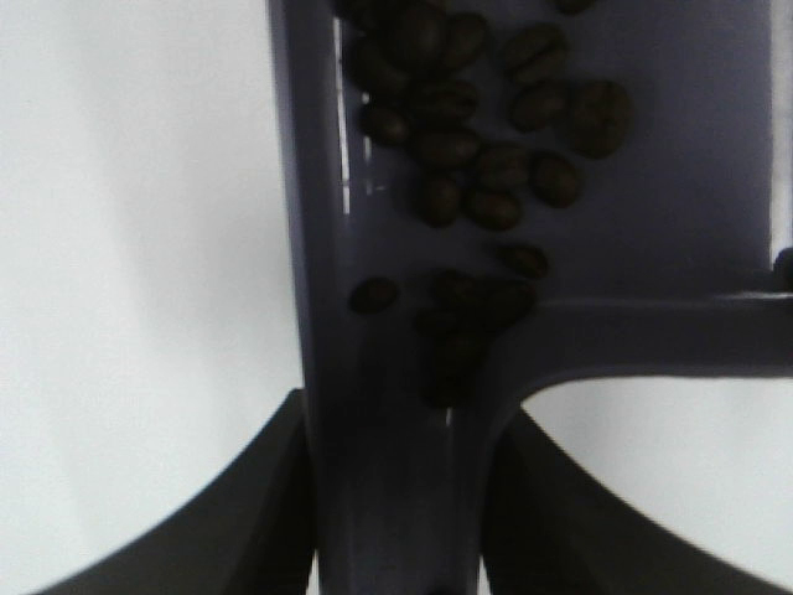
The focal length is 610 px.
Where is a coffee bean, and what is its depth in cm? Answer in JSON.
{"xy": [535, 55], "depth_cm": 11.1}
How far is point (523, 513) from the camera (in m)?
0.085
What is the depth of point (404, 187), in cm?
11.7
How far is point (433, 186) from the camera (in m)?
0.114
